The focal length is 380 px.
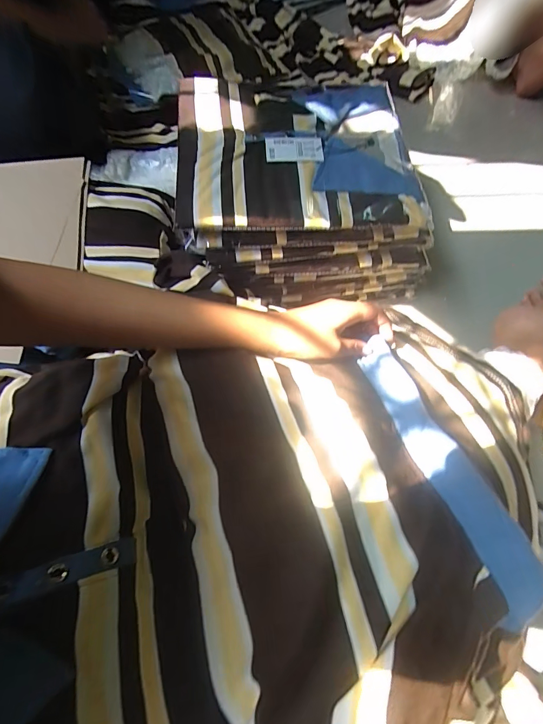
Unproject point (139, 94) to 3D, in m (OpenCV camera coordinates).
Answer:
(-0.253, -0.512, 0.721)

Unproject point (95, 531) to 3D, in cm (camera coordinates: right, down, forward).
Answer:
(-13.9, 13.4, 29.8)

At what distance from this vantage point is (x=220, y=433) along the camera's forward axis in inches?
11.79

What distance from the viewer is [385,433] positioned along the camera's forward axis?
0.988 ft

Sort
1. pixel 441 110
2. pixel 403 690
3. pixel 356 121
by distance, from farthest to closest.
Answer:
pixel 441 110 > pixel 356 121 > pixel 403 690

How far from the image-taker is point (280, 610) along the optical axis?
233mm

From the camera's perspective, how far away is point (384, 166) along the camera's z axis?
0.431m

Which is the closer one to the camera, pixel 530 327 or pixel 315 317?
pixel 315 317

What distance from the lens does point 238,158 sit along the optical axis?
16.68 inches

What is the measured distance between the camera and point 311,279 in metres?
0.481

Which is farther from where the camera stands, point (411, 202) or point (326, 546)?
point (411, 202)

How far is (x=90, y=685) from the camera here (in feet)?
0.808

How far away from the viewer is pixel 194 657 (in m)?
0.352

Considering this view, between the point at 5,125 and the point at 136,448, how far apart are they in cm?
56.8

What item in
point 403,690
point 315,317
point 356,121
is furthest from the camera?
point 356,121

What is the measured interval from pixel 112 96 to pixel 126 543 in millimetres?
807

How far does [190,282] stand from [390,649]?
13.18 inches

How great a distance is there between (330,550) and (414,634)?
65 millimetres

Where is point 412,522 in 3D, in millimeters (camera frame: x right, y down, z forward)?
(97, 111, 260)

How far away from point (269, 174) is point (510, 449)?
0.367 metres

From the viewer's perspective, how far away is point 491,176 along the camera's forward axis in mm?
690

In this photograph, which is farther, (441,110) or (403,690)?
(441,110)

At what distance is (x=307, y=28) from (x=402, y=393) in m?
0.946
